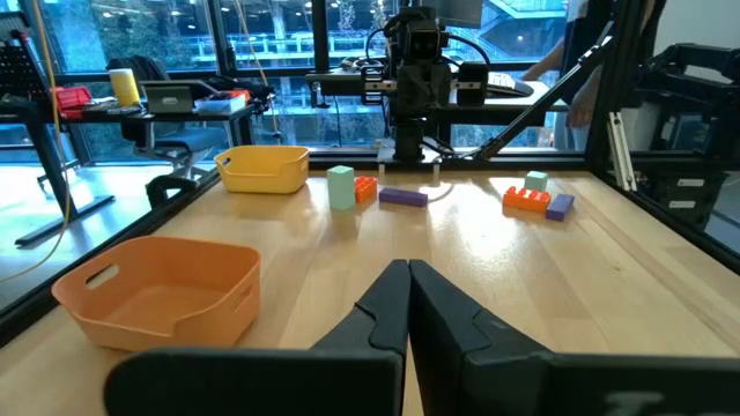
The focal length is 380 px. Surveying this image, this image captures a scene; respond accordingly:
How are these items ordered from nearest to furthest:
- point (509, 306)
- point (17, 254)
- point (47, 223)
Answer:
point (509, 306) → point (17, 254) → point (47, 223)

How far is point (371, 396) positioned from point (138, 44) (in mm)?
4160

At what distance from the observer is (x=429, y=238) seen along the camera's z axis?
497 mm

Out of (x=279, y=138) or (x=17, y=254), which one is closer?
(x=17, y=254)

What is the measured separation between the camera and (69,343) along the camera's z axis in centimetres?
33.3

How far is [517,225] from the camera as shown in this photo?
0.526 metres

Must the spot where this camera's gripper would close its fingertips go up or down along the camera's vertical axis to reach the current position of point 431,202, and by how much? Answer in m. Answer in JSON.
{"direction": "up", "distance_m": 0.033}

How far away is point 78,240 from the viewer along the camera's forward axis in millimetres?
2320

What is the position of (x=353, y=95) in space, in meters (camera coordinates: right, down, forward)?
(-0.065, -0.371, 1.192)

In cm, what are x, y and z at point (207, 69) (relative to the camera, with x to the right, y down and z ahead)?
(-150.4, -128.5, 336.5)

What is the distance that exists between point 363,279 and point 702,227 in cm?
76.5

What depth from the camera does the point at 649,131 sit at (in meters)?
3.052

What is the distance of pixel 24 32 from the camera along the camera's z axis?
1.776 m

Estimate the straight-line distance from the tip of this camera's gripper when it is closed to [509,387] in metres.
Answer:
0.067

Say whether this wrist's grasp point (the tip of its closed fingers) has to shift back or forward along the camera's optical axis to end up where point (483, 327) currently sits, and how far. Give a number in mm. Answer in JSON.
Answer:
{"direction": "back", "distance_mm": 44}

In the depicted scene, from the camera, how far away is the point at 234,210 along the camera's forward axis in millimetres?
586

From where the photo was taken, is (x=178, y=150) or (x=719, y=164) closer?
(x=719, y=164)

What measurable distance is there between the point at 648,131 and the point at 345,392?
3.837m

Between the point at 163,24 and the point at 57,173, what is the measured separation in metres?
1.658

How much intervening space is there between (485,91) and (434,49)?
0.111 metres

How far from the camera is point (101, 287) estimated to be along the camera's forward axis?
1.125 feet

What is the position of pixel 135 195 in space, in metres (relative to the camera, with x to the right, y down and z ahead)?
(-1.919, -0.127, 2.992)

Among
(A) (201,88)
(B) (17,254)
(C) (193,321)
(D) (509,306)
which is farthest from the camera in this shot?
(B) (17,254)

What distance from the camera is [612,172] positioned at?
69.5 centimetres

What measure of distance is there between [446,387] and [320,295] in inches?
13.34

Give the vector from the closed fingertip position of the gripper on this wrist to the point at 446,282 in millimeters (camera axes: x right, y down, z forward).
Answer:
(7, -2, -22)

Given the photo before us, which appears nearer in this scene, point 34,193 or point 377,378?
point 377,378
